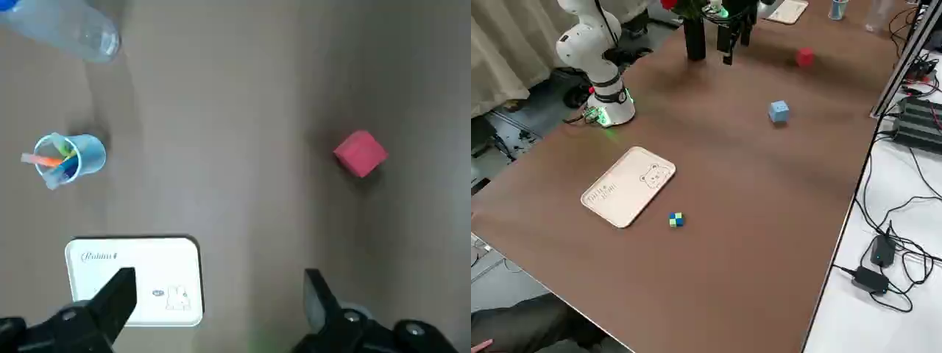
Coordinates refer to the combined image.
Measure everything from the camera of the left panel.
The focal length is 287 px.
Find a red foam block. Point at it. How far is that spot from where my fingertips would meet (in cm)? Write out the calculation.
Where the fingertips would meet: at (221, 273), depth ≈ 15.6 cm
Red foam block: at (360, 153), depth ≈ 51.7 cm
Ahead = object depth - fingertip depth = 51.7 - 15.6 = 36.1 cm
Right of the fingertips ≈ 23.3 cm
Down from the fingertips ≈ -10.0 cm
Total distance = √(ahead² + right² + down²) = √(36.1² + 23.3² + (-10.0)²) = 44.1 cm
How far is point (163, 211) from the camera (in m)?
0.628
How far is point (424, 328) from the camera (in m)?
0.088
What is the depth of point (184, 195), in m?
0.618
